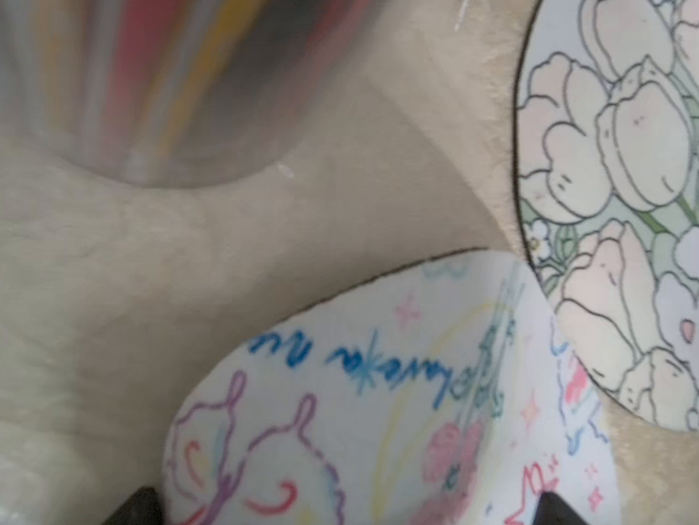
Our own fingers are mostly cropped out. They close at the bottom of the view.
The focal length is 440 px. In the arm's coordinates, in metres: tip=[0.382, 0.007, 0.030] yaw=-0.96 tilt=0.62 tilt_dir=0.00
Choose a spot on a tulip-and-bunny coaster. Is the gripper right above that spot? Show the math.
Tulip-and-bunny coaster: at (681, 128)
Where the gripper would land: (359, 516)
Gap right in the picture ≈ 0.120 m
Gap up in the picture ≈ 0.095 m
Picture right, in the arm's axes = (cos(yaw), sin(yaw)) = (cos(-0.96), sin(-0.96)) = (0.574, -0.819)
Picture up, in the arm's axes = (-sin(yaw), cos(yaw)) = (0.819, 0.574)
Move = gap right * picture right + gap up * picture up = 0.120 * (0.574, -0.819) + 0.095 * (0.819, 0.574) = (0.147, -0.044) m
New position = tip + move = (0.382, 0.007) + (0.147, -0.044) = (0.529, -0.037) m
Length of the move = sqrt(0.147^2 + (-0.044)^2) = 0.153 m
Lined up (within 0.02 m)? 0.153 >= 0.02, so no
